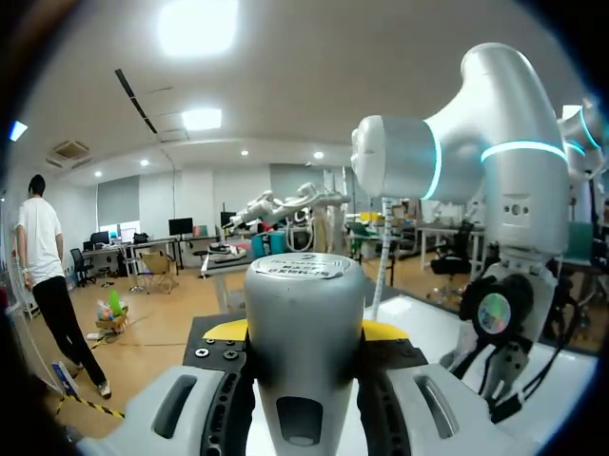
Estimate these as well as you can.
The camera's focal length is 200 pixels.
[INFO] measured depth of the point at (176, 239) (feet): 12.5
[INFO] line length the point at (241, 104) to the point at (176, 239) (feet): 10.5
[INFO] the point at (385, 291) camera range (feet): 2.1
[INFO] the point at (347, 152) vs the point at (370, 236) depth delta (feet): 7.4
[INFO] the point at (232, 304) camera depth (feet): 6.1
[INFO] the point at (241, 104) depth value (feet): 7.4
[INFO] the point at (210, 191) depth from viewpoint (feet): 14.5
